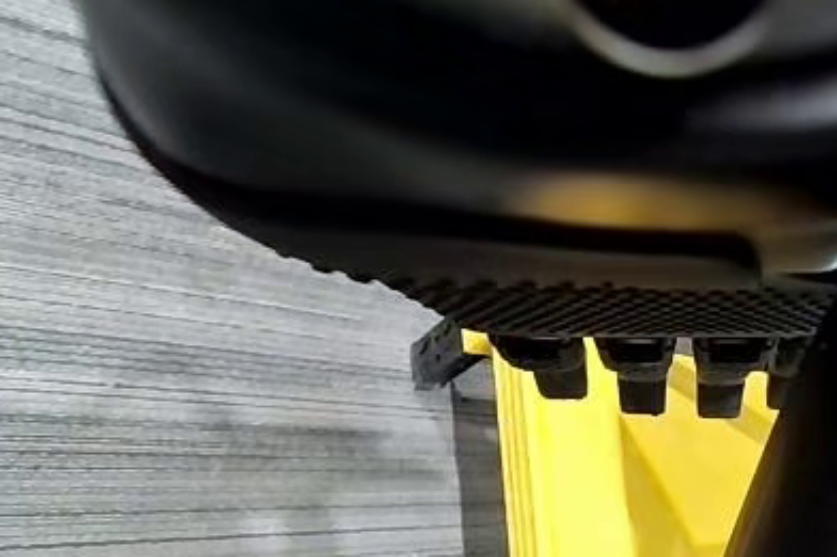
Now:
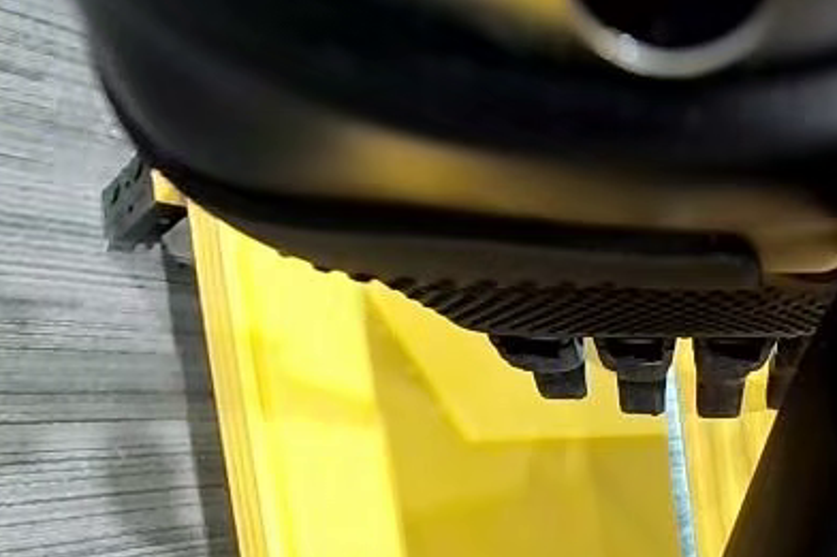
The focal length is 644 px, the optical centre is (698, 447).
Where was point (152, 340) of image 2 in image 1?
[441, 461]
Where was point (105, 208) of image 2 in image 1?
[414, 356]
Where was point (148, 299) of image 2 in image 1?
[439, 428]
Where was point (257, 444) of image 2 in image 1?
[533, 553]
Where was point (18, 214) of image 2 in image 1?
[354, 364]
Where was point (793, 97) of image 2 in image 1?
on the gripper
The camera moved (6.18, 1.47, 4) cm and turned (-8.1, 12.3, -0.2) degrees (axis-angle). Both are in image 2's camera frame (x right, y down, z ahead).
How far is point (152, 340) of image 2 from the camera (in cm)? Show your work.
Same point in image 1: (441, 461)
Lens distortion: small
Without the rotation = (441, 461) rotated by (8.1, -12.3, 0.2) degrees = (260, 364)
Shift in x = 260 - 152 = 108 px
Pixels from centre = 260 - 698 = -438 px
Depth = (focal length * move right - pixels from centre * move ahead) / shift = (644 * 6.18 - (-438) * 4) / 108 = (3979.92 - (-1752)) / 108 = 5731.92 / 108 = 53.1 cm
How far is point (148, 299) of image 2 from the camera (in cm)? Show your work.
Same point in image 1: (439, 428)
Lens distortion: small
Without the rotation = (439, 428) rotated by (8.1, -12.3, 0.2) degrees = (254, 326)
Shift in x = 254 - 148 = 106 px
Pixels from centre = 254 - 698 = -444 px
Depth = (focal length * move right - pixels from centre * move ahead) / shift = (644 * 6.18 - (-444) * 4) / 106 = (3979.92 - (-1776)) / 106 = 5755.92 / 106 = 54.3 cm
